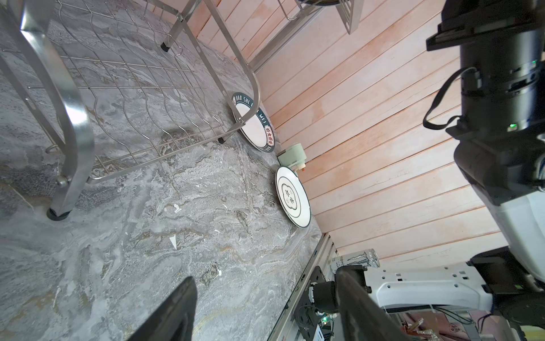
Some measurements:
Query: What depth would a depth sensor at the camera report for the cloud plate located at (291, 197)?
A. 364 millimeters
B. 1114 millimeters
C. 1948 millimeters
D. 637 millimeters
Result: D.
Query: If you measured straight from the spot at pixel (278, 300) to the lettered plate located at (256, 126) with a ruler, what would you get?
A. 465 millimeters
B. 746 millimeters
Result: A.
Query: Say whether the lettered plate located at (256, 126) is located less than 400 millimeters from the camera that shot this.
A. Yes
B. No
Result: B.
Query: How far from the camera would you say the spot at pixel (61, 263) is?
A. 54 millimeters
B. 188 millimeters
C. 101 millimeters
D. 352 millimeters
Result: B.
